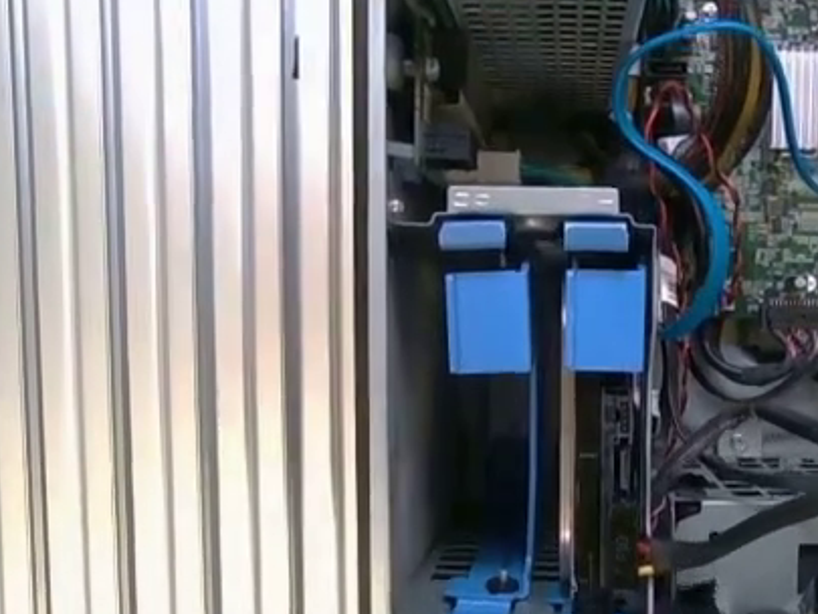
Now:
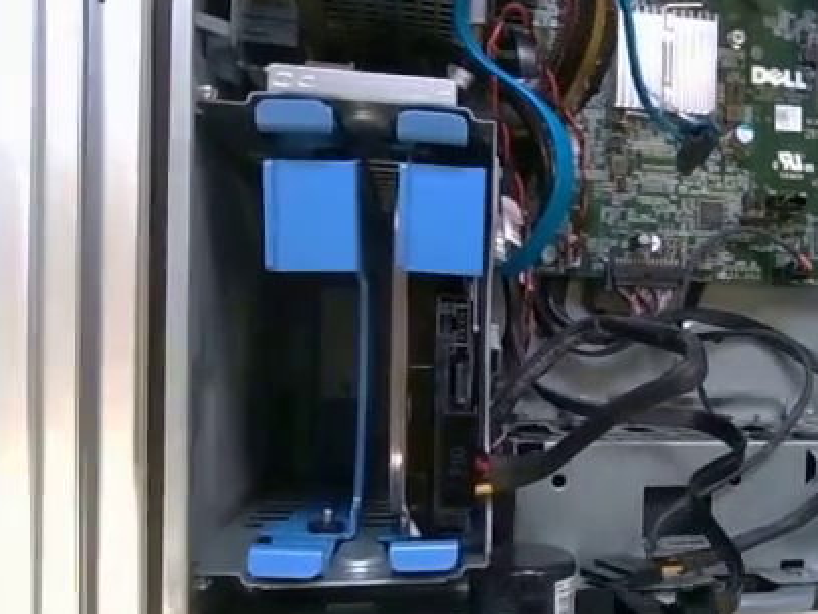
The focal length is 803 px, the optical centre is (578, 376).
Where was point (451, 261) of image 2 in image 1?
[614, 360]
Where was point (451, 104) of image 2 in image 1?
[613, 211]
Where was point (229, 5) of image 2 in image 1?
[412, 128]
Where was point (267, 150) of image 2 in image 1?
[448, 262]
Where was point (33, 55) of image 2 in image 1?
[240, 135]
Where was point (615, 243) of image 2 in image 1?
[770, 284]
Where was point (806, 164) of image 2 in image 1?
out of view
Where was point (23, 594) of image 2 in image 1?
[244, 607]
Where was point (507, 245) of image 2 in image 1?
[665, 306]
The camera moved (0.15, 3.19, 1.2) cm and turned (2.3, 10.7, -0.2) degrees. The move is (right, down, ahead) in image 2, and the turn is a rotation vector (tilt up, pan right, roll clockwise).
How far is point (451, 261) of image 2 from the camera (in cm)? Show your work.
Same point in image 1: (614, 360)
Lens distortion: small
Corrected for the turn = (614, 360) rotated by (-2.3, -10.7, 0.2) degrees = (463, 392)
Shift in y = 392 − 261 = 131 px
Pixels from centre = 392 − 376 = 16 px
Depth = (focal length × move down − pixels from centre × move ahead) / shift = (803 × 3.19 − 16 × 1.2) / 131 = (2561.57 − 19.2) / 131 = 2542.37 / 131 = 19.4 cm
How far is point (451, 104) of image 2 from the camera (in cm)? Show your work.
Same point in image 1: (613, 211)
Lens distortion: small
Corrected for the turn = (613, 211) rotated by (-2.3, -10.7, 0.2) degrees = (463, 243)
Shift in y = 243 − 104 = 139 px
Pixels from centre = 243 − 376 = -133 px
Depth = (focal length × move down − pixels from centre × move ahead) / shift = (803 × 3.19 − (-133) × 1.2) / 139 = (2561.57 − (-159.6)) / 139 = 2721.17 / 139 = 19.6 cm
